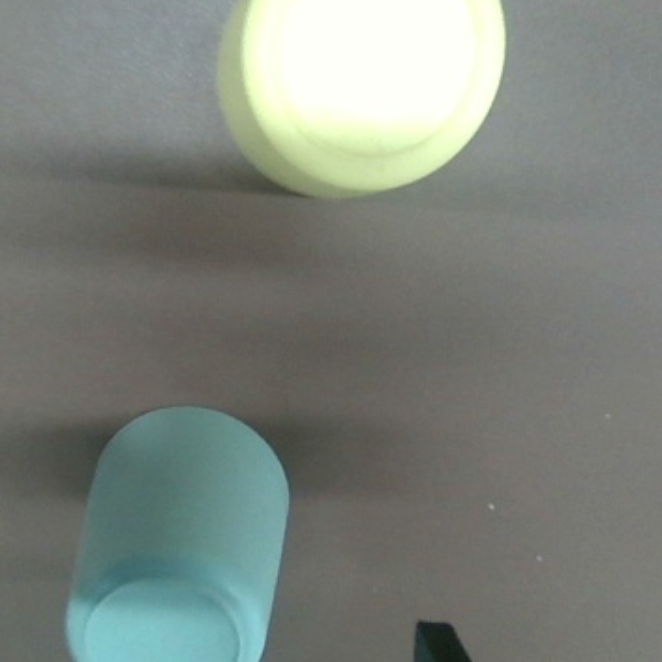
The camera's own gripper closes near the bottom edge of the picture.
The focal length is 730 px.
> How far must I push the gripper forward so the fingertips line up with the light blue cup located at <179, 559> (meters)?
0.032 m more.
